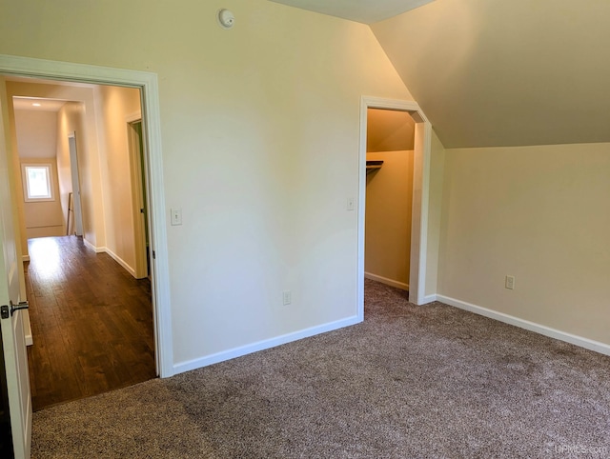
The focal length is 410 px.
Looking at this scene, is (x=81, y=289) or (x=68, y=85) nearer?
(x=81, y=289)

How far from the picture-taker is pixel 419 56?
343 centimetres

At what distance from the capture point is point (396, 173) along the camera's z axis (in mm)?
4816

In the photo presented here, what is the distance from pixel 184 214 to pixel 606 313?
3.35 m

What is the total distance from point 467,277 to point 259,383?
2511mm

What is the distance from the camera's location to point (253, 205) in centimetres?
315

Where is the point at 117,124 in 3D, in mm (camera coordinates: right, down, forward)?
(-2551, -1435, 5531)

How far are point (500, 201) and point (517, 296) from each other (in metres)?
0.91

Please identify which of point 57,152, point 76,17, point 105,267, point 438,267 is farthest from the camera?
point 57,152

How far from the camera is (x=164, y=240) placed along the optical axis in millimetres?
2793

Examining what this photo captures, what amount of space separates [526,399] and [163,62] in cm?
322

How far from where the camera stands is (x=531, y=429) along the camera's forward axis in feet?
7.61

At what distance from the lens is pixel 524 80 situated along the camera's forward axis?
119 inches

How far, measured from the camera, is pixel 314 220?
350 cm

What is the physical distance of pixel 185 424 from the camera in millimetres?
2371

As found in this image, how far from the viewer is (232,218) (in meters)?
3.07

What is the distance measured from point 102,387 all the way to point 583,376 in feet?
11.1

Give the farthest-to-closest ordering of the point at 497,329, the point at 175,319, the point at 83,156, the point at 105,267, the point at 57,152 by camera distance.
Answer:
1. the point at 57,152
2. the point at 83,156
3. the point at 105,267
4. the point at 497,329
5. the point at 175,319

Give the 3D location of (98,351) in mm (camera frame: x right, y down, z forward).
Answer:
(-1713, 1017, 3371)

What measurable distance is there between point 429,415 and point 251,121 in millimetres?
2335

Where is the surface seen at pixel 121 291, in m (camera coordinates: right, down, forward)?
(-2.22, 0.75, 4.91)

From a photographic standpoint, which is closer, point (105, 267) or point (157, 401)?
point (157, 401)

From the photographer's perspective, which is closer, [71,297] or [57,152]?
[71,297]
